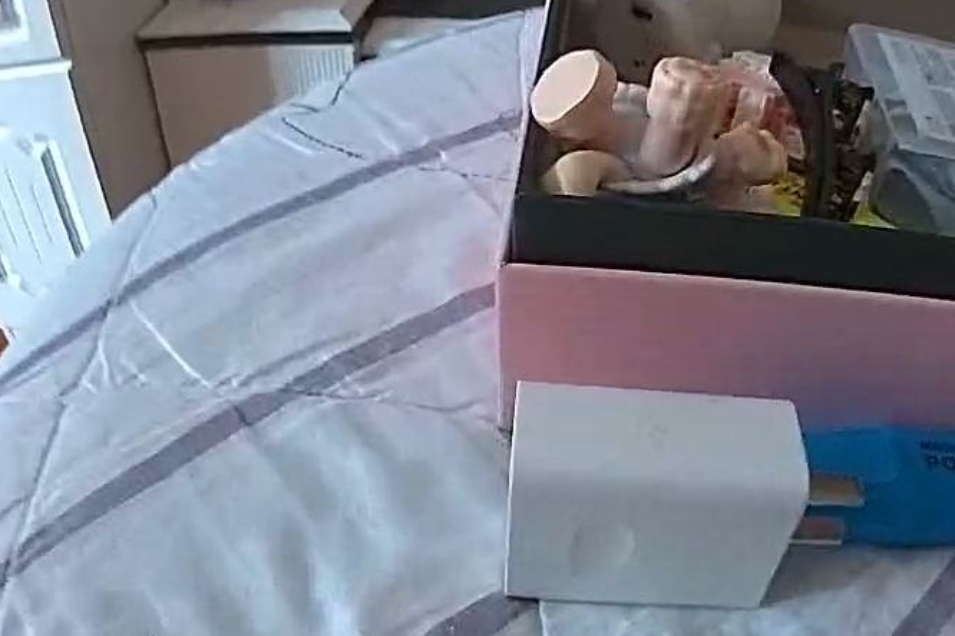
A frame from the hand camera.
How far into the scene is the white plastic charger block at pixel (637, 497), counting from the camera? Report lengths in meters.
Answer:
0.139 meters.
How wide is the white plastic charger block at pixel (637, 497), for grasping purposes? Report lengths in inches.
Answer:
It's about 1.9 inches across.
